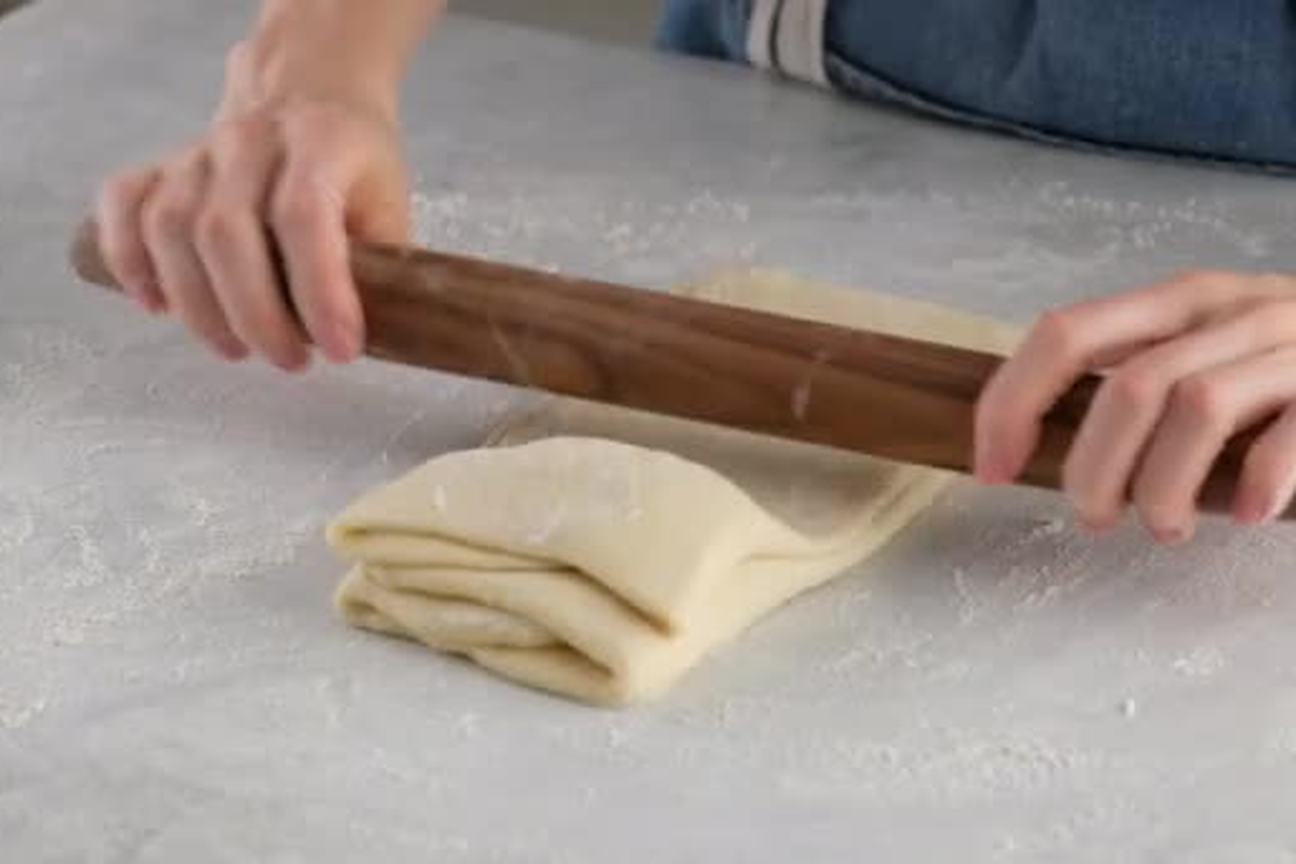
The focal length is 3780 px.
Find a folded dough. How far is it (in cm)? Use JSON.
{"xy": [632, 524], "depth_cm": 112.0}
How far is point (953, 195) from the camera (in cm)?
141.4
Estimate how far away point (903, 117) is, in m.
1.487
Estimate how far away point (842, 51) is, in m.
1.487
